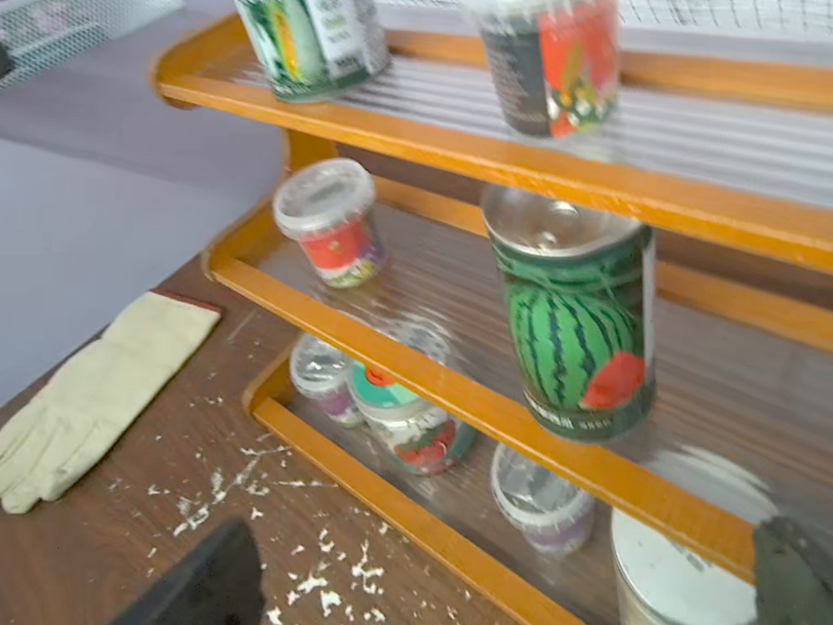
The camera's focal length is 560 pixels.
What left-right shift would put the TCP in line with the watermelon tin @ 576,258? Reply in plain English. It's 2.8 cm to the right.
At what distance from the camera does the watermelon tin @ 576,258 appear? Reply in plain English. 21.6 cm, roughly.
